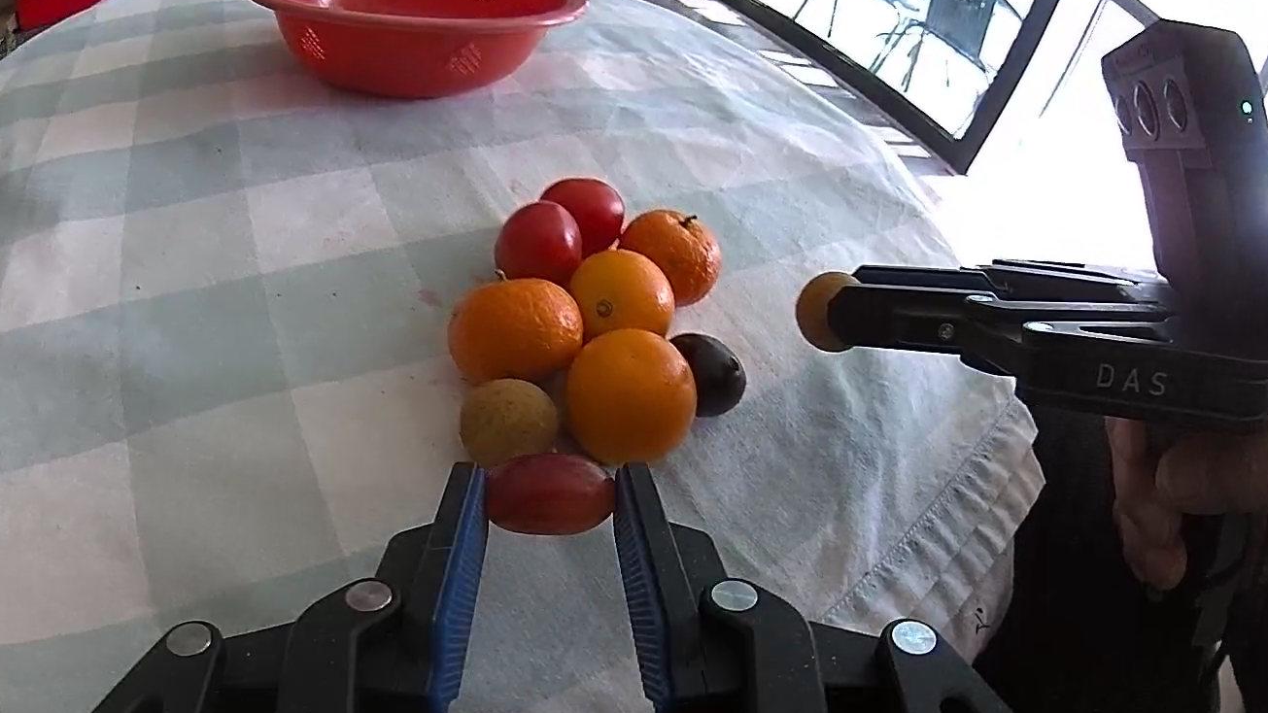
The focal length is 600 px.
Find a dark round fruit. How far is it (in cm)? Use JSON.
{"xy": [715, 366], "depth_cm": 18.0}
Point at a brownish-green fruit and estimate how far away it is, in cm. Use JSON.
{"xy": [505, 419], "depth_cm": 15.2}
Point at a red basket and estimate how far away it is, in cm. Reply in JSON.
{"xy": [434, 37], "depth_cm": 24.4}
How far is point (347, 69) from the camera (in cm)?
26.3
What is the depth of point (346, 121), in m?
0.27
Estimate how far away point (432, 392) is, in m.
0.18
